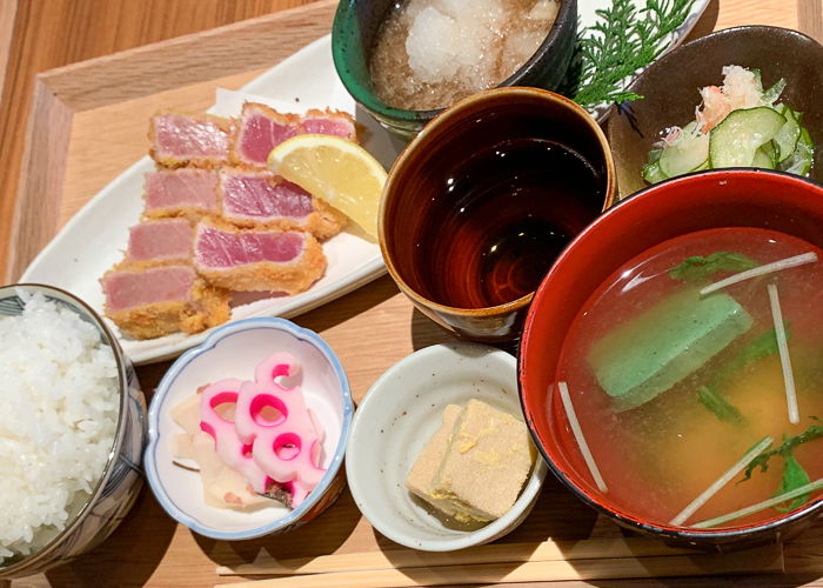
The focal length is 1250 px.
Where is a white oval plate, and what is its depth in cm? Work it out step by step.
Pixel: (126, 208)
Edge pixels: (24, 279), (376, 124)
Apparent size = √((376 - 24)² + (279 - 124)²) = 385 px
True size ≈ 17.3 cm
Distance = focal length × true size / apparent size = 1250 × 17.3 / 385 = 56.2 cm
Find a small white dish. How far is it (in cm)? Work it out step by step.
Pixel: (241, 363)
Edge pixels: (187, 526), (305, 331)
Apparent size = √((305 - 187)² + (526 - 331)²) = 228 px
True size ≈ 9.1 cm
Distance = focal length × true size / apparent size = 1250 × 9.1 / 228 = 49.9 cm
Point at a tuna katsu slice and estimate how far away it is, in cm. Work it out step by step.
Pixel: (258, 258)
Edge pixels: (194, 251), (325, 266)
Apparent size = √((325 - 194)² + (266 - 251)²) = 132 px
True size ≈ 5.5 cm
Distance = focal length × true size / apparent size = 1250 × 5.5 / 132 = 52.1 cm
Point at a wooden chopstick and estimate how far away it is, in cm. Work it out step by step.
Pixel: (456, 559)
Edge pixels: (220, 569), (693, 552)
Apparent size = √((693 - 220)² + (569 - 552)²) = 473 px
True size ≈ 16.5 cm
Distance = focal length × true size / apparent size = 1250 × 16.5 / 473 = 43.6 cm
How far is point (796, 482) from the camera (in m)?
0.366
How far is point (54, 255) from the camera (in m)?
0.565
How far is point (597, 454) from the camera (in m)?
0.391
